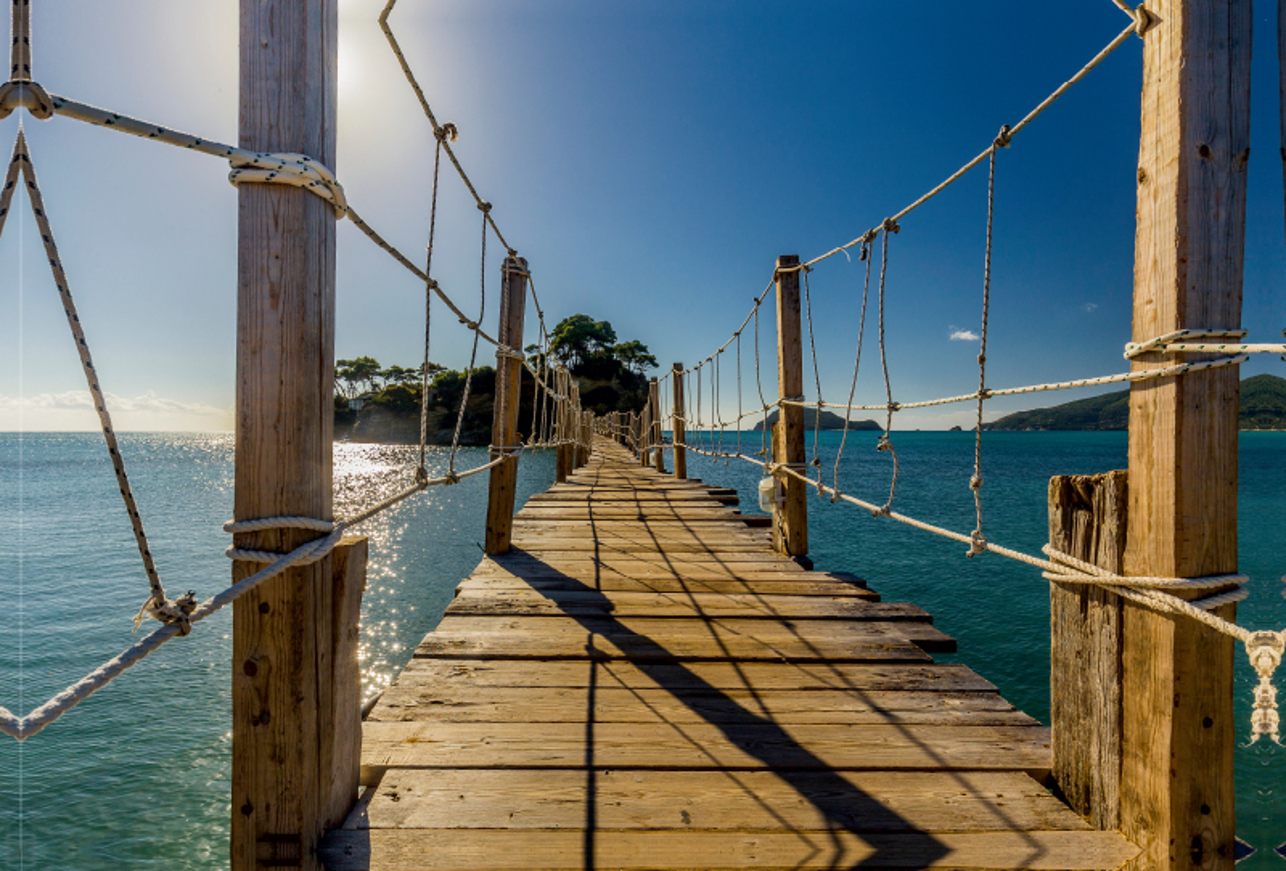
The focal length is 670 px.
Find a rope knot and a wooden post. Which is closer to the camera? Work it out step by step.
Rope knot: pixel (290, 175), depth ~ 82.9 cm
Wooden post: pixel (1085, 646), depth ~ 98.5 cm
Depths: 82.9 < 98.5
Closer to the camera: rope knot
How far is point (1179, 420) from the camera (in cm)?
85.1
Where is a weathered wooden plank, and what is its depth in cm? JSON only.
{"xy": [711, 801], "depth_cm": 103.3}
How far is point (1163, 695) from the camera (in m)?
0.859
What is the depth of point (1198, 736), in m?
0.850
